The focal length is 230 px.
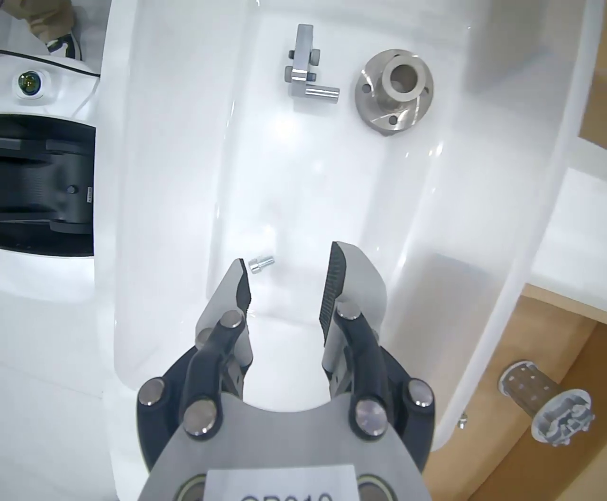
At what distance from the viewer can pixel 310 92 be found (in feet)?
0.534

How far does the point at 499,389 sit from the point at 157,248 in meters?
0.358

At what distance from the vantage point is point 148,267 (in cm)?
21.4

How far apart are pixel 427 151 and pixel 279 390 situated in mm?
261

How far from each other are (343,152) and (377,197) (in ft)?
0.152

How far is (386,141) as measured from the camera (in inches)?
6.92

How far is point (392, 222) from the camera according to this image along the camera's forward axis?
19.1 centimetres

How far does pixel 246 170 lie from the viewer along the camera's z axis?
0.188 meters

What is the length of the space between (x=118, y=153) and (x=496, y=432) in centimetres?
47.1

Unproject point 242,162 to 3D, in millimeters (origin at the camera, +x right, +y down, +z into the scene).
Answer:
(-51, -76, 186)

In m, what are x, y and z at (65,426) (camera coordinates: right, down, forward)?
(-1.165, 0.821, 1.003)

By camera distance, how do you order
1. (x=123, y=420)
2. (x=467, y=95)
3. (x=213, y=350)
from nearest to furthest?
(x=213, y=350) < (x=467, y=95) < (x=123, y=420)

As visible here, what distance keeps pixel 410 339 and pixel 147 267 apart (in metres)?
0.238

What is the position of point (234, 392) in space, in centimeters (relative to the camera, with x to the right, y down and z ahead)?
(-2.3, 4.4, 7.4)

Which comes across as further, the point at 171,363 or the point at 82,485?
the point at 82,485

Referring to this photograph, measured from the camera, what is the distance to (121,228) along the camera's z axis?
0.206 metres

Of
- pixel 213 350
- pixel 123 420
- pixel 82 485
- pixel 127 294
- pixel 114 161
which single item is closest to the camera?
pixel 213 350

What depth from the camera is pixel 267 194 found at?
192mm

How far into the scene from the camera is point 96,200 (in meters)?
0.199

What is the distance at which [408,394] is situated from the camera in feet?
0.222

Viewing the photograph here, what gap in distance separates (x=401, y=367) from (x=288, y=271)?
0.142 meters

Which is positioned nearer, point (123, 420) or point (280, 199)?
point (280, 199)

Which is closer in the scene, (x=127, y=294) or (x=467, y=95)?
(x=467, y=95)
